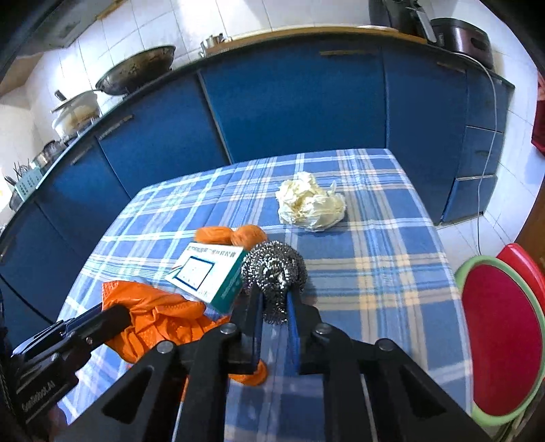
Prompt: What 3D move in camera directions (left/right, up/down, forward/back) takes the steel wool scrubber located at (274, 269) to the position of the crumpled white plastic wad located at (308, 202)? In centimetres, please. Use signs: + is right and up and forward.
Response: (3.1, 5.0, 5.5)

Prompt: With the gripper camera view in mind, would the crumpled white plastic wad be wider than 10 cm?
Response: no

